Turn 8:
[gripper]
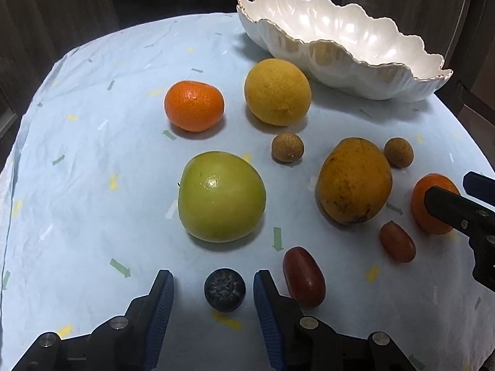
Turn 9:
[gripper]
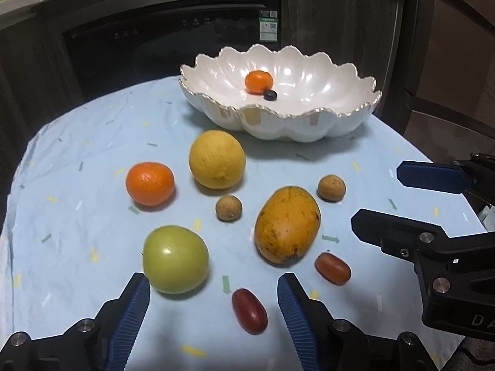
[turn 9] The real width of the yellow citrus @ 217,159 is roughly 5 cm.
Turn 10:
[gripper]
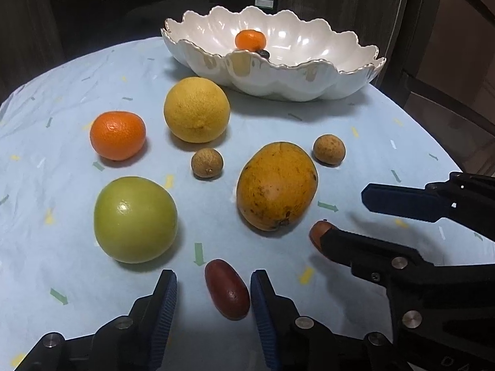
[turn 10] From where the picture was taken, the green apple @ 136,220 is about 11 cm away.
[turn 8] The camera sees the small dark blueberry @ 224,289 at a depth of 12 cm.
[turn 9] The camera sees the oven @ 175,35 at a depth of 51 cm.
